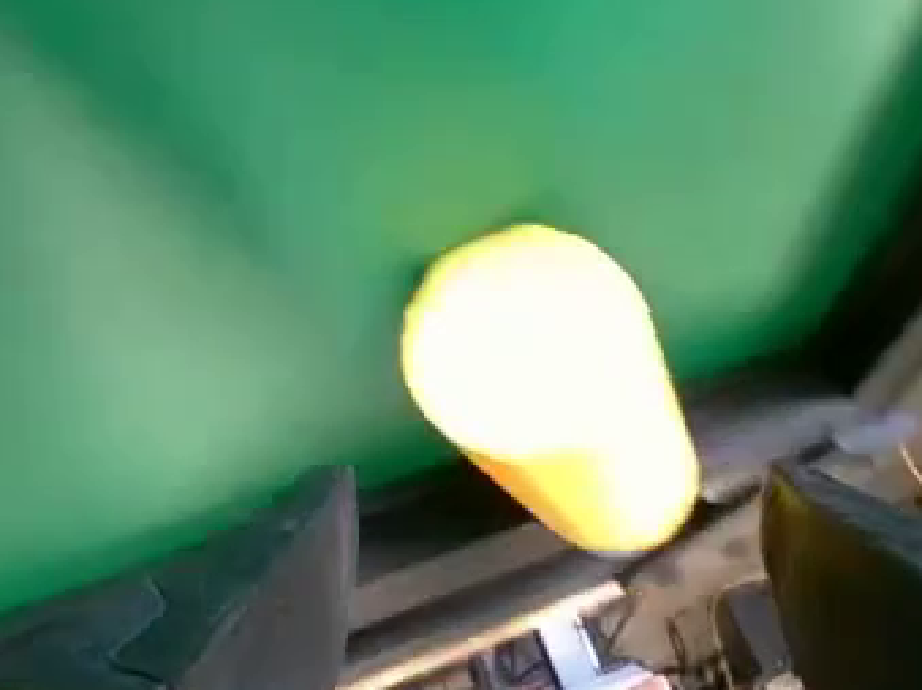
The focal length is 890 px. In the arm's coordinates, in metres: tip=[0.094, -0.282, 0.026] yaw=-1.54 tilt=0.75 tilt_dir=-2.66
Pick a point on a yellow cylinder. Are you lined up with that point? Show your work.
Yellow cylinder: at (531, 346)
Going straight down, the gripper lands at: (539, 431)
Gap right in the picture ≈ 0.002 m
Gap up in the picture ≈ 0.007 m
Picture right, in the arm's axes = (cos(yaw), sin(yaw)) = (cos(-1.54), sin(-1.54)) = (0.031, -1.000)
Picture up, in the arm's axes = (-sin(yaw), cos(yaw)) = (1.000, 0.031)
Move = gap right × picture right + gap up × picture up = 0.002 × (0.031, -1.000) + 0.007 × (1.000, 0.031) = (0.007, -0.002) m
Target = tip + move = (0.094, -0.282) + (0.007, -0.002) = (0.101, -0.284) m
Length of the move = √(0.007² + (-0.002)²) = 0.007 m
Lined up (within 0.02 m)? 0.007 < 0.02, so yes
